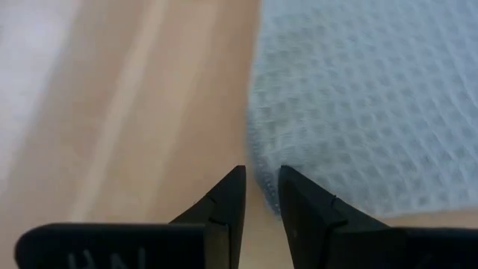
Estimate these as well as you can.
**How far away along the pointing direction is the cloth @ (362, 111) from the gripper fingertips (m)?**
0.015 m.

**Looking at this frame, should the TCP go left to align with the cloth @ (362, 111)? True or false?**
False.

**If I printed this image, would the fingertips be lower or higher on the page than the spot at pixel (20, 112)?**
Lower.

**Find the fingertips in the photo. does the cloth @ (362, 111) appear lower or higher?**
Higher.

